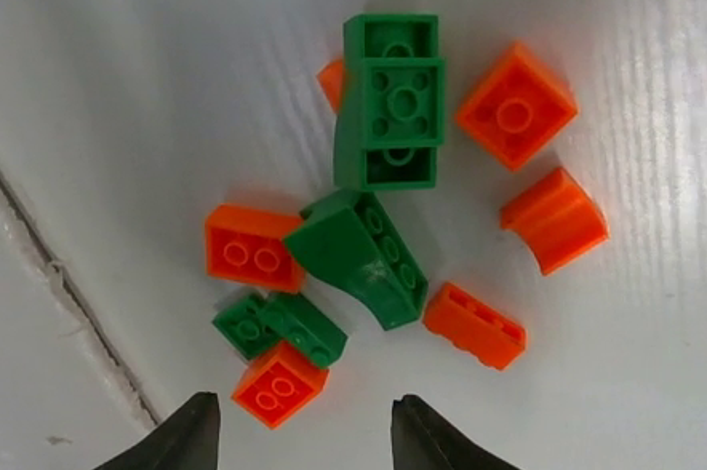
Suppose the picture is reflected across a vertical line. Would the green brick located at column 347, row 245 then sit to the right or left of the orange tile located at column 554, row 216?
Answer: Right.
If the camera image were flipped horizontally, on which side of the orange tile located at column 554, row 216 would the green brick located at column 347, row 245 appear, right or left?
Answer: Right.
